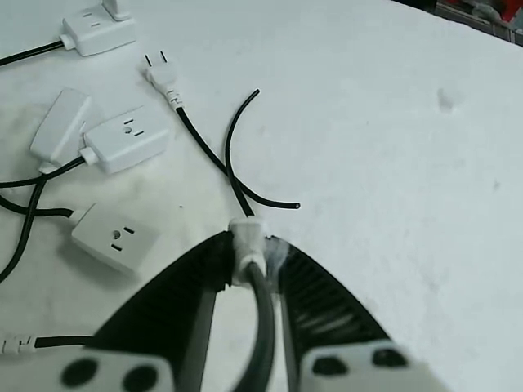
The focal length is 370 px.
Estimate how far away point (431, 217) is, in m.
0.28
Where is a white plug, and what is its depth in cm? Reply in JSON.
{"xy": [102, 28], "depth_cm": 27.9}
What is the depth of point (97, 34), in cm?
27.8
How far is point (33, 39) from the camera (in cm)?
28.7
